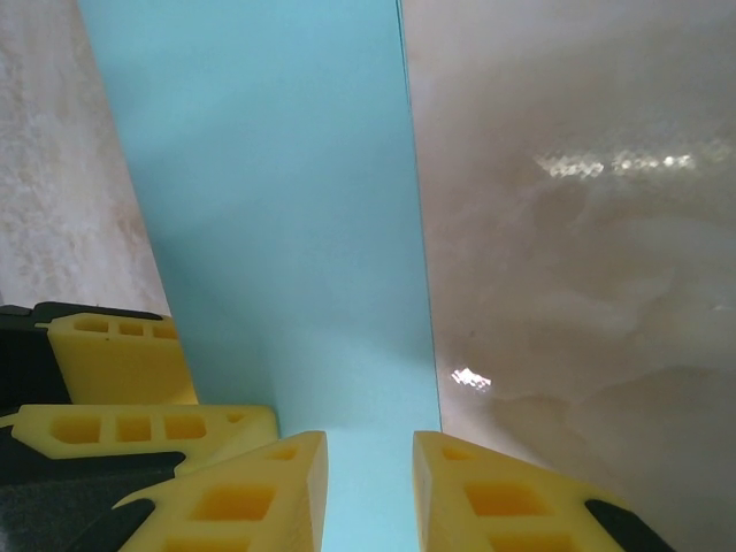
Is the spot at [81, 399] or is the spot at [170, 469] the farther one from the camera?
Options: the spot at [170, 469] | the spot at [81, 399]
the spot at [81, 399]
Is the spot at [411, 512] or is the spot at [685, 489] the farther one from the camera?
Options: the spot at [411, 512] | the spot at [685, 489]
the spot at [411, 512]
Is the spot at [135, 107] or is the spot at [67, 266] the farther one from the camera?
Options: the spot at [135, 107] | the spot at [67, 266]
the spot at [67, 266]
